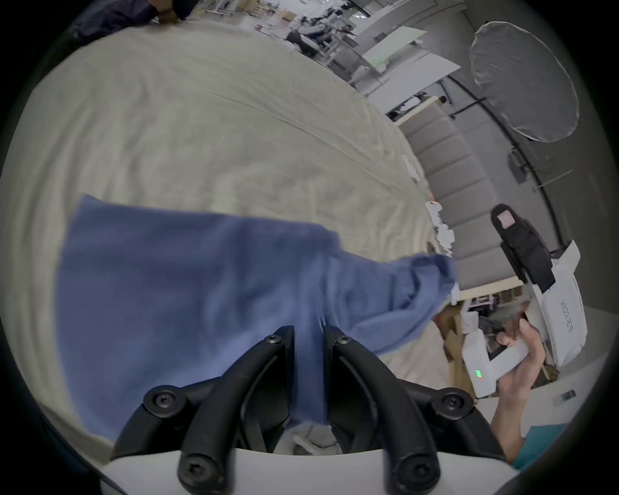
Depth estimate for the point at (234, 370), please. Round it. ~6 cm
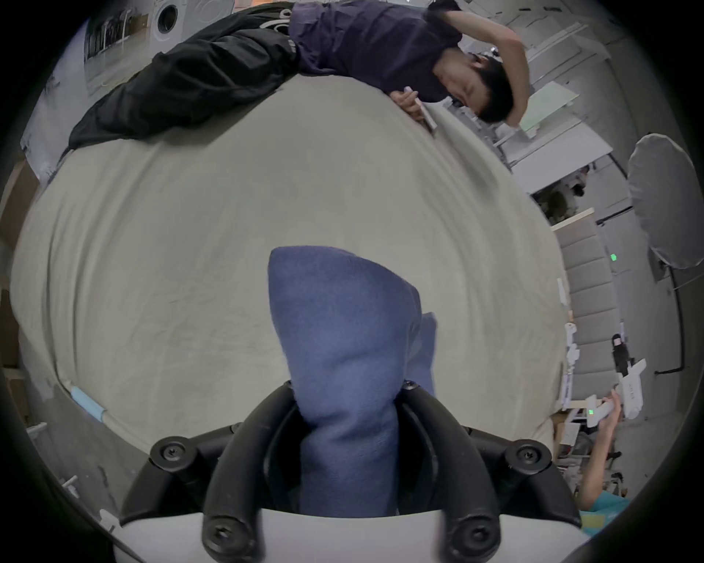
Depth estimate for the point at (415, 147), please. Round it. ~31 cm
